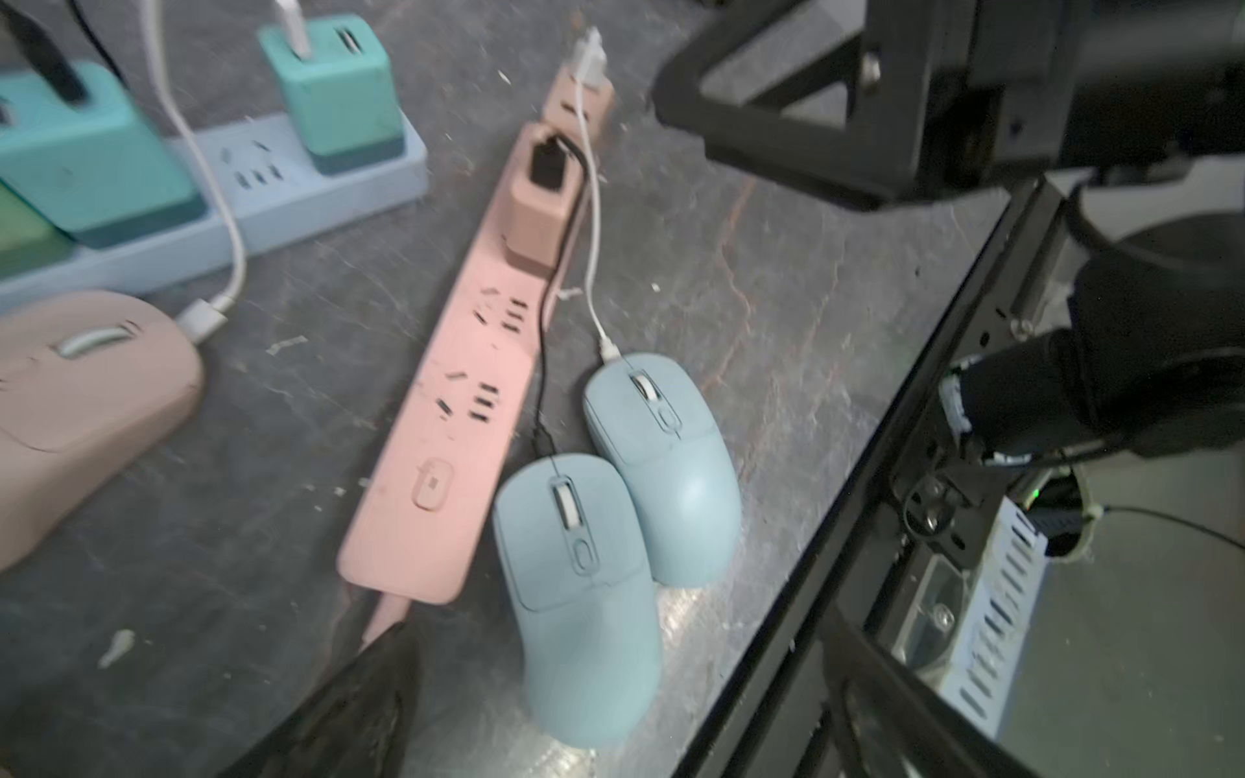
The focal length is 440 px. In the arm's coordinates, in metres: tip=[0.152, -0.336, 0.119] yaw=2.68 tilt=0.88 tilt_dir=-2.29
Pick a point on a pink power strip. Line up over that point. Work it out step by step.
Pink power strip: at (458, 403)
Going straight down, the gripper lands at: (559, 613)
Gap right in the picture: about -0.045 m
Gap up in the picture: about 0.075 m
Picture right, in the arm's axes = (cos(yaw), sin(yaw)) = (cos(2.68), sin(2.68)) = (-0.895, 0.445)
Picture up, in the arm's axes = (-sin(yaw), cos(yaw)) = (-0.445, -0.895)
Move = gap right * picture right + gap up * picture up = -0.045 * (-0.895, 0.445) + 0.075 * (-0.445, -0.895) = (0.007, -0.087) m
Goal = tip + move = (0.152, -0.336) + (0.007, -0.087) = (0.159, -0.423) m
Distance to move = sqrt(0.007^2 + (-0.087)^2) = 0.087 m
Lined up before moving (within 0.02 m)? 0.087 >= 0.02, so no
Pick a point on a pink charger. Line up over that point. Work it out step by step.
Pink charger: at (543, 216)
Going straight down, the gripper lands at: (559, 613)
Gap right in the picture: about -0.018 m
Gap up in the picture: about 0.138 m
Picture right, in the arm's axes = (cos(yaw), sin(yaw)) = (cos(2.68), sin(2.68)) = (-0.895, 0.445)
Picture up, in the arm's axes = (-sin(yaw), cos(yaw)) = (-0.445, -0.895)
Move = gap right * picture right + gap up * picture up = -0.018 * (-0.895, 0.445) + 0.138 * (-0.445, -0.895) = (-0.045, -0.132) m
Goal = tip + move = (0.152, -0.336) + (-0.045, -0.132) = (0.107, -0.468) m
Distance to move = sqrt((-0.045)^2 + (-0.132)^2) = 0.139 m
Lined up before moving (within 0.02 m)? 0.139 >= 0.02, so no
